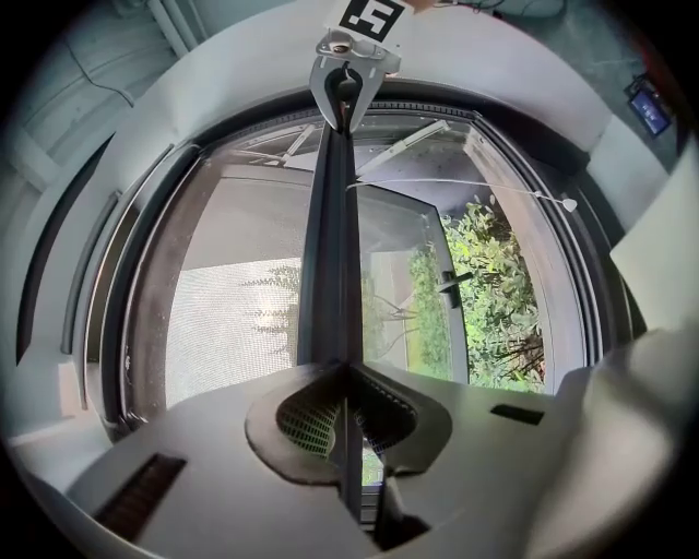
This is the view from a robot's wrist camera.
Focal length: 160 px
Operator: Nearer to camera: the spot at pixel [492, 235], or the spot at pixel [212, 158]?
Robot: the spot at pixel [212, 158]
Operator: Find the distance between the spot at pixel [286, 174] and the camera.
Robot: 434 millimeters
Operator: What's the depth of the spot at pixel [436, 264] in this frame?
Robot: 521 millimeters
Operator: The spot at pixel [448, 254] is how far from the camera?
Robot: 512 millimeters
